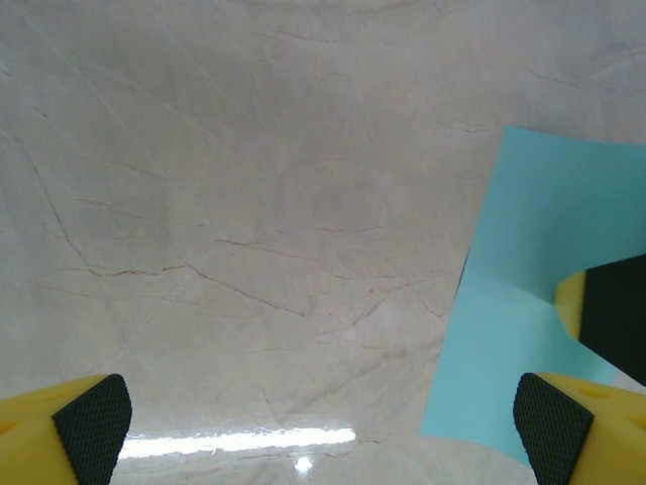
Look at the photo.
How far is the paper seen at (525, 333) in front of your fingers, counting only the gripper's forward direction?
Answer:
0.131m.
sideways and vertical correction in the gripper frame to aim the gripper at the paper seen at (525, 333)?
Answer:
Right 0.131m, down 0.088m.
